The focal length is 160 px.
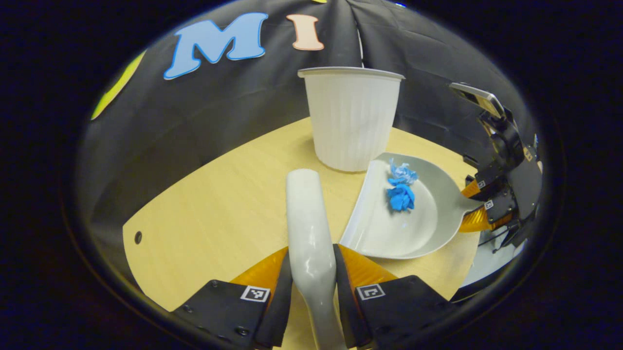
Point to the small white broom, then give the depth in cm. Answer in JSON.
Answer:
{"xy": [305, 209], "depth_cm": 13.1}

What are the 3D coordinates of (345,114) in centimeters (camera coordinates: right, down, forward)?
(5.4, -11.2, 22.5)

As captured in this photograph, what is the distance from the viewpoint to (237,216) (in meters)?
0.252

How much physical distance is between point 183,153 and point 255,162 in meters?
0.214

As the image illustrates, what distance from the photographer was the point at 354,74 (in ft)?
0.544

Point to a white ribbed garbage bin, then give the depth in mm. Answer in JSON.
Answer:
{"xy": [351, 116], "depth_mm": 225}

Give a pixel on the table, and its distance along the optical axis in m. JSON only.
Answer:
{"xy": [214, 204], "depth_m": 0.274}

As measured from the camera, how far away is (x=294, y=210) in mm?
133

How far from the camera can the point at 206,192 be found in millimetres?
302

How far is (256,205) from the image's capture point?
270mm

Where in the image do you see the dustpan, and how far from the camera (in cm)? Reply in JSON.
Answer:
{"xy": [384, 223], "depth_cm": 22.1}

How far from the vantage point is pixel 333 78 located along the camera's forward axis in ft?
0.598

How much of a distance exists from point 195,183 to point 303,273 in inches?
15.23

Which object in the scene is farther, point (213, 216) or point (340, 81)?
point (213, 216)

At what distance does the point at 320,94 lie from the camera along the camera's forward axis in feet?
0.714

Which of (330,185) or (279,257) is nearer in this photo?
(279,257)

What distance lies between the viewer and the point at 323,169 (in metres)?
0.338

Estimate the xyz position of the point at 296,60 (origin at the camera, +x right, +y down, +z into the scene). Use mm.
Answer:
(-47, -426, 364)

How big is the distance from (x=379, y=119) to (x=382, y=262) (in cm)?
25.1

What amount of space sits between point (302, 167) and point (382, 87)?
0.248m

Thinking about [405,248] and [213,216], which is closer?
[405,248]
